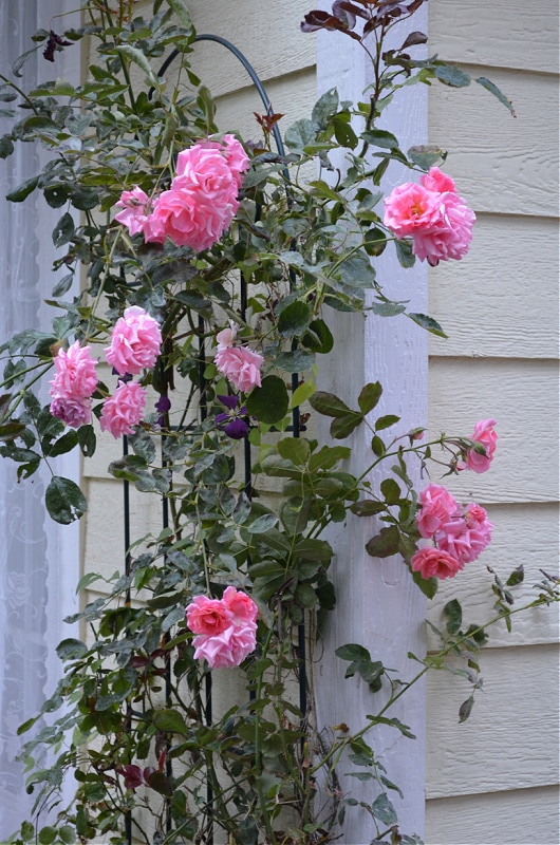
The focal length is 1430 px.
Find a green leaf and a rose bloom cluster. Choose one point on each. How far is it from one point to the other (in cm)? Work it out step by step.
Green leaf: at (268, 400), depth ≈ 193.0 cm
Rose bloom cluster: at (125, 363), depth ≈ 182.7 cm
Offset across the image ≈ 18.8 cm
Depth offset = 193.0 - 182.7 = 10.3 cm
Straight-line distance = √(offset across the image² + depth offset²) = √(18.8² + 10.3²) = 21.4 cm
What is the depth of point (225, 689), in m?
2.336
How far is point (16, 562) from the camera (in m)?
2.731
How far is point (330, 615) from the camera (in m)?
2.123
